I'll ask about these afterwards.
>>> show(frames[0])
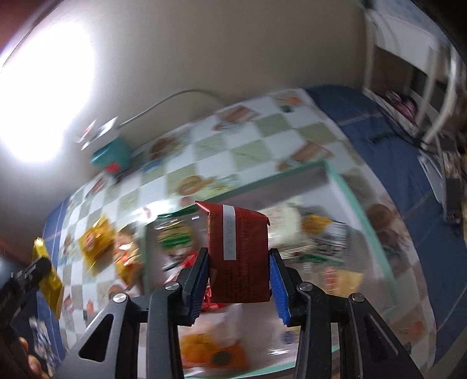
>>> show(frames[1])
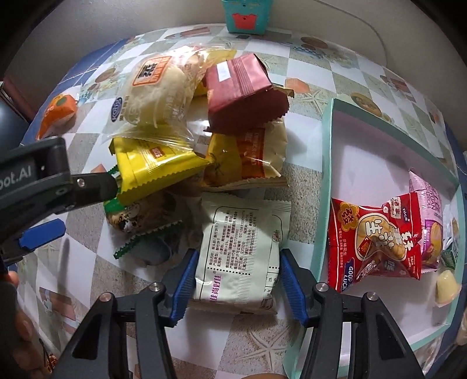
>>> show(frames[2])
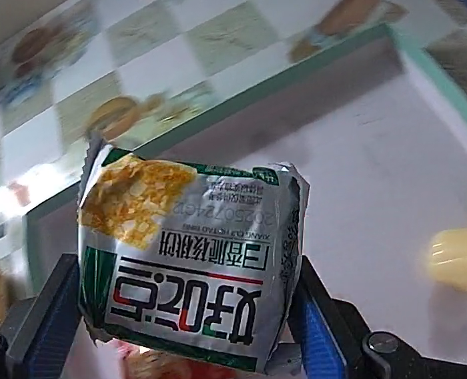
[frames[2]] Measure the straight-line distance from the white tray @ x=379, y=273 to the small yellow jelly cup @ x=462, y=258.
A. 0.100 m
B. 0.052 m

B

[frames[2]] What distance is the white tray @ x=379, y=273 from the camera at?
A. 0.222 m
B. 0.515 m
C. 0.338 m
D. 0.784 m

A

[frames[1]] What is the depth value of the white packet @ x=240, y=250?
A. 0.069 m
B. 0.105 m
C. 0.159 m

B

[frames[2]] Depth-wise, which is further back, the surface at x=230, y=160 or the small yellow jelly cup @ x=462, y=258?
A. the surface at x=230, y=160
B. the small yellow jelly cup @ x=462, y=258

A

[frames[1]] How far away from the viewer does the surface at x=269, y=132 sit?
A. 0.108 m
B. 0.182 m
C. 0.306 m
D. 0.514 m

A

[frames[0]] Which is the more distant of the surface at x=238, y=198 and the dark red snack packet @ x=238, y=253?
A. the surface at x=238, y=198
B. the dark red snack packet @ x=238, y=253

A

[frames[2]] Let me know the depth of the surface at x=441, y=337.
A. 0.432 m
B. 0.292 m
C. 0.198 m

C

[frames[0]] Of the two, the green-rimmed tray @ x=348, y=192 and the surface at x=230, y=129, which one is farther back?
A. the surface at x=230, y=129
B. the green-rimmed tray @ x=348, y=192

A

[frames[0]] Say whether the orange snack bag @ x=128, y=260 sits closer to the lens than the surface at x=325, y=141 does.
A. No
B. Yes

B

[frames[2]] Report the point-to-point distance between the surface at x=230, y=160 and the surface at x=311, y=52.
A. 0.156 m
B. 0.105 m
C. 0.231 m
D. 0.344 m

B

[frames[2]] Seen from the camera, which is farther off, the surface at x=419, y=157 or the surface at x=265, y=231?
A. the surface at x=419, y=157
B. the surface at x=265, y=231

A

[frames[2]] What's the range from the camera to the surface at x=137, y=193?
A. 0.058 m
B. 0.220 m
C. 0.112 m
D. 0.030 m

C

